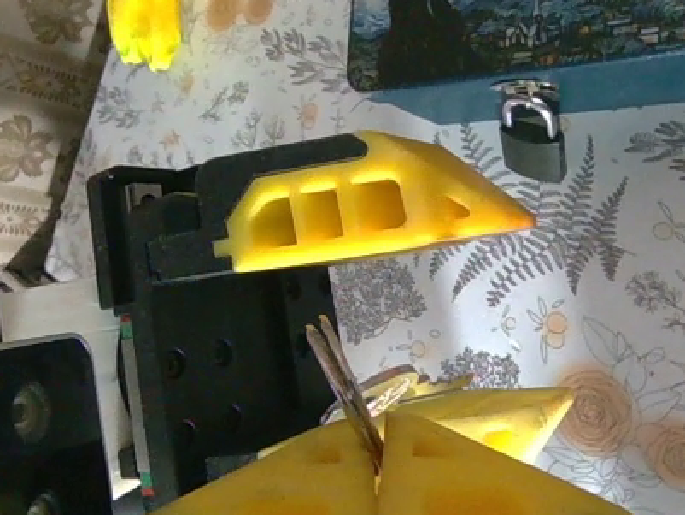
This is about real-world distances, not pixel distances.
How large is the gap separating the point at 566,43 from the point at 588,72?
15mm

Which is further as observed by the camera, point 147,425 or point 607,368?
point 607,368

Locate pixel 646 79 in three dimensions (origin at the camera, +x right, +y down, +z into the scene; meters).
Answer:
(0.125, -0.073, 0.264)

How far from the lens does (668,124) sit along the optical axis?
300 millimetres

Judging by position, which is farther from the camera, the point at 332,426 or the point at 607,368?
the point at 607,368

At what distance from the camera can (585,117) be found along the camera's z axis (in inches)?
12.82

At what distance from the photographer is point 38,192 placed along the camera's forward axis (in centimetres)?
69.3

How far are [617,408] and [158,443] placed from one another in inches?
9.08

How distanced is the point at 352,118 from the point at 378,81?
105 mm

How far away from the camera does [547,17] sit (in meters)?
0.262

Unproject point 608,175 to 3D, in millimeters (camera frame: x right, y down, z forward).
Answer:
(130, -40, 317)

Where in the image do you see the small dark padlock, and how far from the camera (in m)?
[532,130], 0.314 m

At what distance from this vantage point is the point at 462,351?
14.22 inches

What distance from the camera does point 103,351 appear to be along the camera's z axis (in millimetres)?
168

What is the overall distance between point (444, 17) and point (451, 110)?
0.191 feet

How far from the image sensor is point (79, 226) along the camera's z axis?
61.0cm

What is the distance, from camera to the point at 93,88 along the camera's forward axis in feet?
2.272

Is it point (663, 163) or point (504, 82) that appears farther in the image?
point (663, 163)

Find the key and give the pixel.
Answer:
[351, 390]
